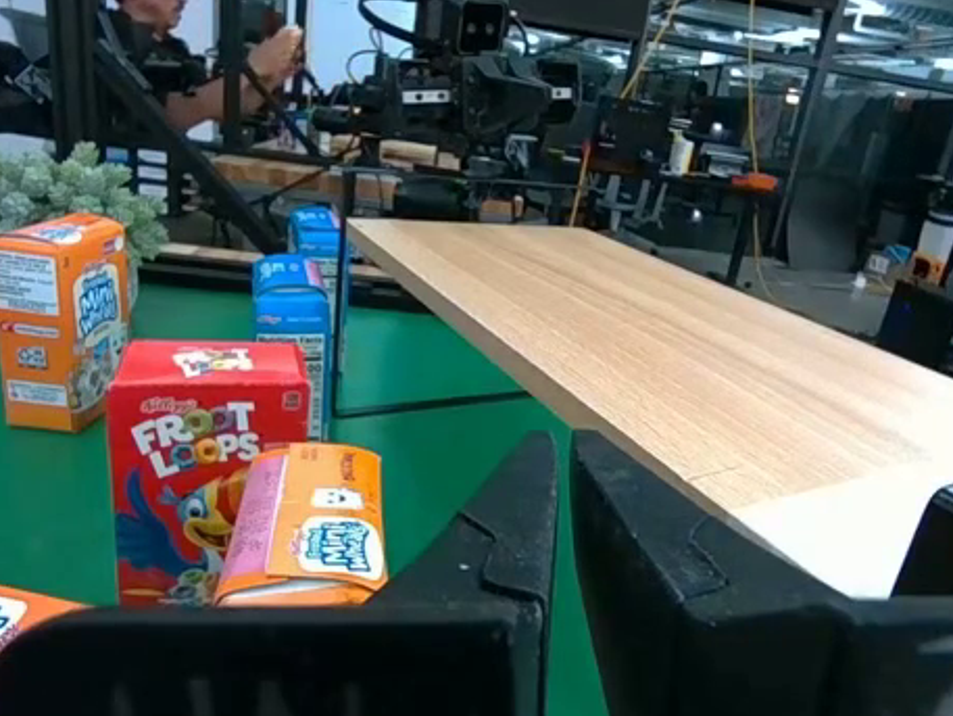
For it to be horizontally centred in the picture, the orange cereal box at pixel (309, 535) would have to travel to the right.
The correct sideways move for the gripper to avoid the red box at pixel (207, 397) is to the right.
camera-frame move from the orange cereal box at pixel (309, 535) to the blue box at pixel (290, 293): 2.7 in left, 3.1 in up and 7.6 in forward
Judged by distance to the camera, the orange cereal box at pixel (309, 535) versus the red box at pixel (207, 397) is closer.
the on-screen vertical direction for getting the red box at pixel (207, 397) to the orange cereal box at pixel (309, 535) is down
